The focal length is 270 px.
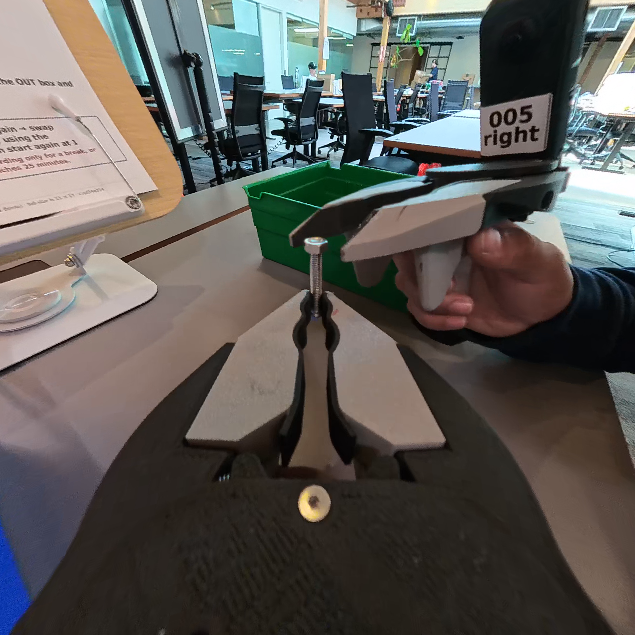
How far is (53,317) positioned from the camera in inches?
11.49

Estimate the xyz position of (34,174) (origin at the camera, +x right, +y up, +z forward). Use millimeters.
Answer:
(-220, 111, 207)

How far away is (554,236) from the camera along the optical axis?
50.2 centimetres

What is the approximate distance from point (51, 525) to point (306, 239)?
0.23 meters

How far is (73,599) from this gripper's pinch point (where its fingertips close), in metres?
0.13

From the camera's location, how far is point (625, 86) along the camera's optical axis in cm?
404.5

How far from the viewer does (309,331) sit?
0.29 m

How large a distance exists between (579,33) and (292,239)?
0.562ft

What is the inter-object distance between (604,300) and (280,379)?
25.3cm

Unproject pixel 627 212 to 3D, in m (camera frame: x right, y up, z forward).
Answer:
(3.232, 1.090, 2.774)

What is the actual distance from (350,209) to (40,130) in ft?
0.87

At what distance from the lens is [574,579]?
0.146 ft

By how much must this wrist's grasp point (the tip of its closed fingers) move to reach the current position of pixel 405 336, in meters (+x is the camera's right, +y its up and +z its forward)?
(0.098, -0.036, 0.141)

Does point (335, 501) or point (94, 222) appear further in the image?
point (94, 222)

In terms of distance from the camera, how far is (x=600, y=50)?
16.284 ft

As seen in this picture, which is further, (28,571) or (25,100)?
(25,100)

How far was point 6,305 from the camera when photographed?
29.1cm

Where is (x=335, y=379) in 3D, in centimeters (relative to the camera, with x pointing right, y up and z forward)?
(0.6, -1.9, 8.1)

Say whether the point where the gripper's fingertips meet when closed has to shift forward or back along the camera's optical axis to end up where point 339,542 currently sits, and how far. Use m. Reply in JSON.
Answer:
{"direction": "back", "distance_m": 0.108}

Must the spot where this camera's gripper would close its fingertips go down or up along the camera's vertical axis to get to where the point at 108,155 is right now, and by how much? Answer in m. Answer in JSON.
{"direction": "up", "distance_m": 0.132}

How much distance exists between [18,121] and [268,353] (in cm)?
28.9

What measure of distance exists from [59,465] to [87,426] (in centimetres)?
2.8

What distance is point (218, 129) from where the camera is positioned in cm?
81.4

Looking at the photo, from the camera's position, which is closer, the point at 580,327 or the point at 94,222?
the point at 580,327

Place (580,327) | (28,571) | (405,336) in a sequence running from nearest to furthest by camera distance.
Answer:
(28,571) → (580,327) → (405,336)

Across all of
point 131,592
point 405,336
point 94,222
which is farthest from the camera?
point 405,336

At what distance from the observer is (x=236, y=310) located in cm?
31.8
